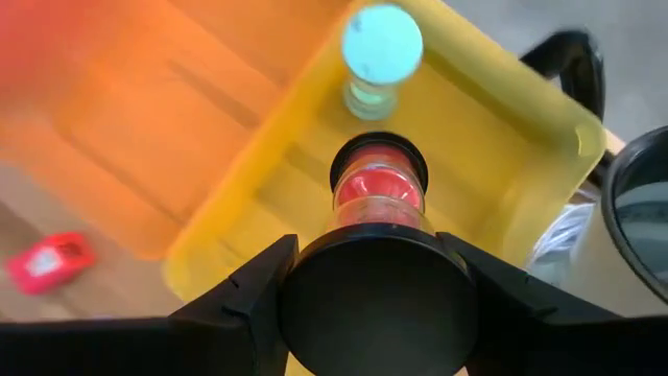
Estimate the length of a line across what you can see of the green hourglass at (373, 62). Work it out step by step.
Real size ≈ 4.1 cm
Edges: (346, 64), (421, 59)
Size in the image = sqrt((421 - 346)^2 + (64 - 59)^2) = 75 px
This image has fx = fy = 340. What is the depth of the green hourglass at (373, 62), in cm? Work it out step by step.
Depth = focal length * real size / size in the image = 340 * 4.1 / 75 = 18.6 cm
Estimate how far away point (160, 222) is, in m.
0.286
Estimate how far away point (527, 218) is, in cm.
24.3
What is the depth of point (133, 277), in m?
0.287
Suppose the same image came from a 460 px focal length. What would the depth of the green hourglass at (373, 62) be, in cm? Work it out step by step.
Depth = focal length * real size / size in the image = 460 * 4.1 / 75 = 25.1 cm
